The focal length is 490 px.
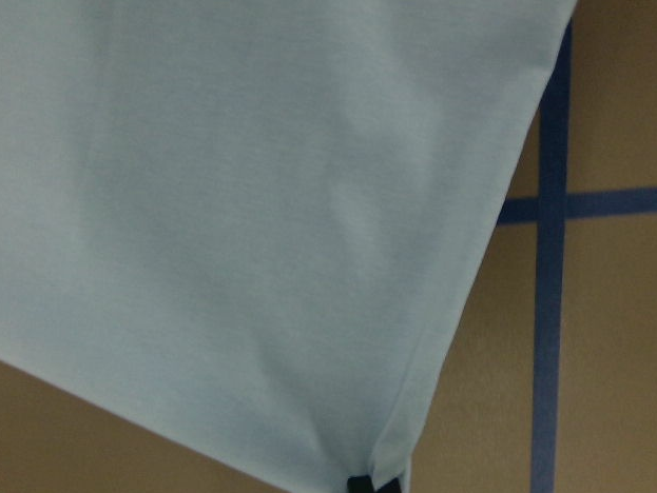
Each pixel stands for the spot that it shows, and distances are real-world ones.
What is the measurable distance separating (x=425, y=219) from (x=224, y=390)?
10.3cm

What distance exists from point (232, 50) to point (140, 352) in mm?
122

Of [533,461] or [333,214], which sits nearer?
[333,214]

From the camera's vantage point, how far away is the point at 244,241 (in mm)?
183

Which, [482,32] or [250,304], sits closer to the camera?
[482,32]

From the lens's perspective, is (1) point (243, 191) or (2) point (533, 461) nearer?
(1) point (243, 191)

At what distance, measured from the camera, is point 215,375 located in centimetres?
19.2

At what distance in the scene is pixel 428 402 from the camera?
0.18 meters

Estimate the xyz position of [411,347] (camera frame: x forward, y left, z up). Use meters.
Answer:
(0.183, -0.031, -0.038)

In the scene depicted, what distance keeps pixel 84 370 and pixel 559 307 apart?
0.630ft

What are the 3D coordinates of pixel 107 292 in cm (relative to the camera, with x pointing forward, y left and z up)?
(19.2, 8.7, -1.8)

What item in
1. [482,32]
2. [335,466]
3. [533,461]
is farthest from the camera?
[533,461]

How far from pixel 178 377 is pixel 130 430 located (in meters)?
0.04

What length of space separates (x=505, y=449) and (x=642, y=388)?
2.39 inches

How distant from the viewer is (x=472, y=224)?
176 mm

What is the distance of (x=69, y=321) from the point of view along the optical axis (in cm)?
19.7

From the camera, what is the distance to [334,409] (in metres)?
0.18

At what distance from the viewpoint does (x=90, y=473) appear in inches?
8.69

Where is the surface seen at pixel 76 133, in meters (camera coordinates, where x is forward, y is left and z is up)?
(0.181, 0.093, 0.042)

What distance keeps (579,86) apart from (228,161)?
12.6 centimetres

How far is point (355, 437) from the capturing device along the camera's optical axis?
0.18m

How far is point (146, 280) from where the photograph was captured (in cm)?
19.0

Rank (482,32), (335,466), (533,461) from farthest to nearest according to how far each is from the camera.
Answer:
(533,461) > (335,466) > (482,32)
